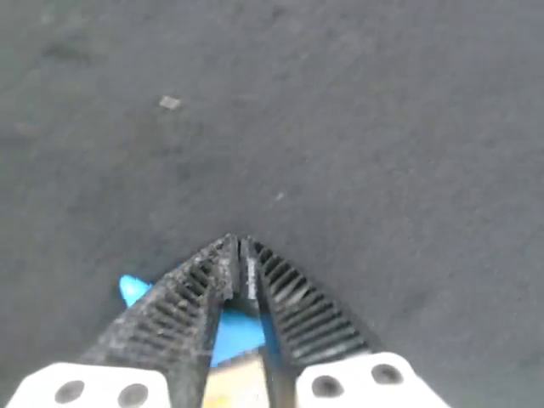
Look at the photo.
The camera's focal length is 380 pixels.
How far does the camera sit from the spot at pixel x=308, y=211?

Around 13.4 centimetres

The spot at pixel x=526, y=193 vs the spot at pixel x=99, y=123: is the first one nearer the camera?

Nope

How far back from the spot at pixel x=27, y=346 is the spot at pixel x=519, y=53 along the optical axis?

Around 3.0 centimetres

